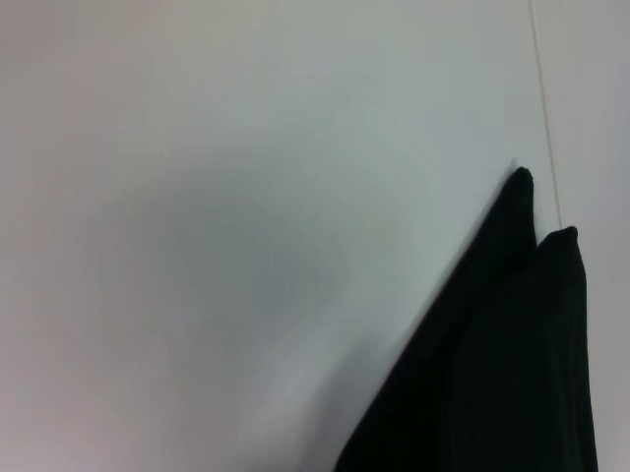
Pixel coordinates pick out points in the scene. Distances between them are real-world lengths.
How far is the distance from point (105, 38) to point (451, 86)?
0.511 ft

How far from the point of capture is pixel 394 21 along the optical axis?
0.207 meters

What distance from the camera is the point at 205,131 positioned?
0.144m

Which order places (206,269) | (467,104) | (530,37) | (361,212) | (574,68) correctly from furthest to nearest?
(574,68)
(530,37)
(467,104)
(361,212)
(206,269)

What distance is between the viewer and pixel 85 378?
0.123 metres

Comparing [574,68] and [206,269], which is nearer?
[206,269]

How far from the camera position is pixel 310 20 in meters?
0.172

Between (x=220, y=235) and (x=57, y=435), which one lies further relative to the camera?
(x=220, y=235)

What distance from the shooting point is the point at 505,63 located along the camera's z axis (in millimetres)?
282

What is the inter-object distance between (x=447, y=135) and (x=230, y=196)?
12.2cm

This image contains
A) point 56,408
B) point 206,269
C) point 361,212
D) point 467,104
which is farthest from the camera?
point 467,104

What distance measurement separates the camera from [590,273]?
1.361 feet

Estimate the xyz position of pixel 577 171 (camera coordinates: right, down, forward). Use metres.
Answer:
(0.168, -0.043, 0.378)

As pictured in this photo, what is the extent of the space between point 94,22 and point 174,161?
33mm

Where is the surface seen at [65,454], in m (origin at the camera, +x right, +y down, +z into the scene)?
(-0.048, 0.043, 0.121)

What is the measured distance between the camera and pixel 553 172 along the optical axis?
342 mm

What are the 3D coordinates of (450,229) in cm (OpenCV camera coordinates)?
(5.9, -0.4, 24.8)

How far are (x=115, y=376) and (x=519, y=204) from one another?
22.1 centimetres

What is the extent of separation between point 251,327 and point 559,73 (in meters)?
0.267

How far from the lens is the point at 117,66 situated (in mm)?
125

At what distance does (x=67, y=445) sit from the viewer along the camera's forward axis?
0.121 m

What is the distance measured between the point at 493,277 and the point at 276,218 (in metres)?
0.145

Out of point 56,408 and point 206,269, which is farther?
point 206,269
